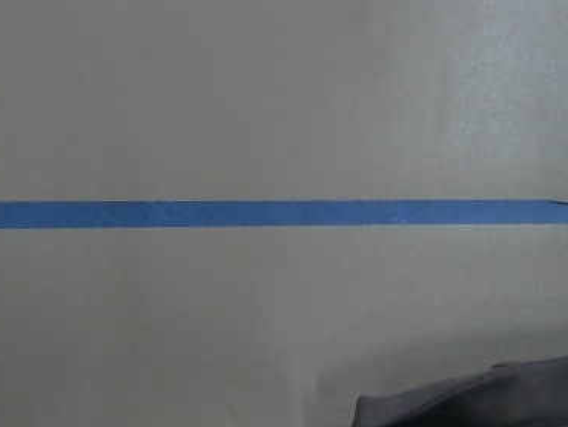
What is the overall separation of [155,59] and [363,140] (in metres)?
0.088

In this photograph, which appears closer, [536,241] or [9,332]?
[9,332]

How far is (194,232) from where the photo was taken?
0.880ft

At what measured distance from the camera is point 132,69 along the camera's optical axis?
28.7 centimetres

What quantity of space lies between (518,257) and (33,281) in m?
0.180

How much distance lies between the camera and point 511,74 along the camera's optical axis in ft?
0.979

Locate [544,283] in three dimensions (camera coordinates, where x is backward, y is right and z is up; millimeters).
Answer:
(-271, 101, -27)

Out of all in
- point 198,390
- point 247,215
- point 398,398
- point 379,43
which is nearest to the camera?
point 398,398

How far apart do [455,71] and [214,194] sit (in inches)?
4.50

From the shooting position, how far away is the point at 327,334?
26.0 cm

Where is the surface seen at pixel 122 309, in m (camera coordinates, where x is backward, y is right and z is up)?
(-0.258, -0.057, -0.034)

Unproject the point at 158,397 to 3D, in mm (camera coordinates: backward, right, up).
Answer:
(-250, -43, -63)

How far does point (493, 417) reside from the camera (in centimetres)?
23.8

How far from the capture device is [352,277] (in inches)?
10.51

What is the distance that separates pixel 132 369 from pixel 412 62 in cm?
16.4

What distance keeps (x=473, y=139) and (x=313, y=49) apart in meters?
0.075

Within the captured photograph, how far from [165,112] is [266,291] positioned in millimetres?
80

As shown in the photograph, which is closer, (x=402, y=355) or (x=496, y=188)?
(x=402, y=355)

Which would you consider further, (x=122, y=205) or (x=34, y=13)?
(x=34, y=13)

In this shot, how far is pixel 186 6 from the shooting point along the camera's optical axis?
0.297m

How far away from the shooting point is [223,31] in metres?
0.295

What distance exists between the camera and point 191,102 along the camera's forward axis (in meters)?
0.284

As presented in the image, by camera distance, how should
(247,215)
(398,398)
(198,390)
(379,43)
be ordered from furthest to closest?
(379,43) > (247,215) > (198,390) > (398,398)
